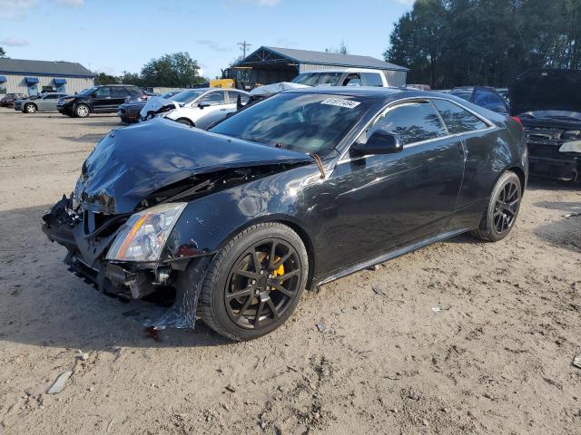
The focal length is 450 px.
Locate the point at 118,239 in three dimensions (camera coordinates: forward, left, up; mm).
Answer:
(2633, 1016, -131)

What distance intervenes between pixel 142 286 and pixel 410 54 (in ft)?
211

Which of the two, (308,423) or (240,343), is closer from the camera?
(308,423)

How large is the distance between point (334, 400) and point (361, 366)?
14.5 inches

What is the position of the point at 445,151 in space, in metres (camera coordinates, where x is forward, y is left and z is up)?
(3.95, -1.37, 0.58)

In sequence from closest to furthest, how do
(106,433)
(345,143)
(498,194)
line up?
(106,433)
(345,143)
(498,194)

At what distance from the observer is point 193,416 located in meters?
2.33

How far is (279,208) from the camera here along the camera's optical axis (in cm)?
288

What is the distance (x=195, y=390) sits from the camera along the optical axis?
8.29 ft

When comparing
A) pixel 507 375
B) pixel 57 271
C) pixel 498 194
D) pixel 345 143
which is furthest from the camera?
pixel 498 194

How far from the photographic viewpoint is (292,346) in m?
2.97

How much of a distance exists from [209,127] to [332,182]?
5.55 ft

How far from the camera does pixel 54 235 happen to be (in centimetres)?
322

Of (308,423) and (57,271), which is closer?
(308,423)

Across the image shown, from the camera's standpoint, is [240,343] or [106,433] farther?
[240,343]

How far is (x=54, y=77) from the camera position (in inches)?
2446

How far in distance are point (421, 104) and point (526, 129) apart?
4.65 m

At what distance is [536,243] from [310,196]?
3267 millimetres

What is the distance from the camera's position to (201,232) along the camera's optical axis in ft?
8.61

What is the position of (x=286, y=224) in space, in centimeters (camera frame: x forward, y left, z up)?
(301, 3, -5)

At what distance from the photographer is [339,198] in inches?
126

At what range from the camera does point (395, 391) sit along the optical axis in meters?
2.55

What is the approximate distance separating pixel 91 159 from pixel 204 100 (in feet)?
36.8
